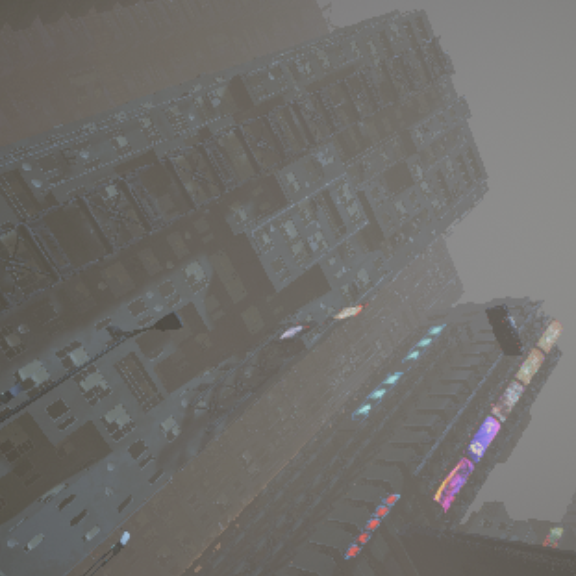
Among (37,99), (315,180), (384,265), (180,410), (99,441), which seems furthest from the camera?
(37,99)

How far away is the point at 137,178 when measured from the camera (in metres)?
46.2

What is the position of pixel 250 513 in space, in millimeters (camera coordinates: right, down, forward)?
(-3650, 23686, 61037)

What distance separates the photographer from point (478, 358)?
72638mm

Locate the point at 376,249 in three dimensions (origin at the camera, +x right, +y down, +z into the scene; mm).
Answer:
(10238, -4210, 66286)

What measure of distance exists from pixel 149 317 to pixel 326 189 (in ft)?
71.1

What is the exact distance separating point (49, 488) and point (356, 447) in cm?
3331

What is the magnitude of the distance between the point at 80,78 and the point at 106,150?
3902 cm

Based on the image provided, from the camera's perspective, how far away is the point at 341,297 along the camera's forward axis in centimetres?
5745

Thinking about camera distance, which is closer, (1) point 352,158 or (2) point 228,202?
(2) point 228,202

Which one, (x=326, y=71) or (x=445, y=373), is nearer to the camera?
(x=326, y=71)

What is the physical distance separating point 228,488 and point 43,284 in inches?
1749

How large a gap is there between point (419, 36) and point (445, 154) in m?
15.4

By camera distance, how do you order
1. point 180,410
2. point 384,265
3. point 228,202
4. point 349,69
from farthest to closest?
point 349,69 → point 384,265 → point 228,202 → point 180,410

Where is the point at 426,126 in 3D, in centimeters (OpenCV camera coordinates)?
(1729, -1953, 7256)

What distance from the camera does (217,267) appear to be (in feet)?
173

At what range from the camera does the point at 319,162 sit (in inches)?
2274

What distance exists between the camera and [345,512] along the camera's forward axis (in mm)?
57308

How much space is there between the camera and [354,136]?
6670 centimetres

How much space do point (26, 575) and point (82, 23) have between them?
67281 mm

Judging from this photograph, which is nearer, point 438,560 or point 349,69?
point 438,560

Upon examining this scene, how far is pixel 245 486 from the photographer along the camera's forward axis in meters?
78.2

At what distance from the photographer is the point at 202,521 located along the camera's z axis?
242ft
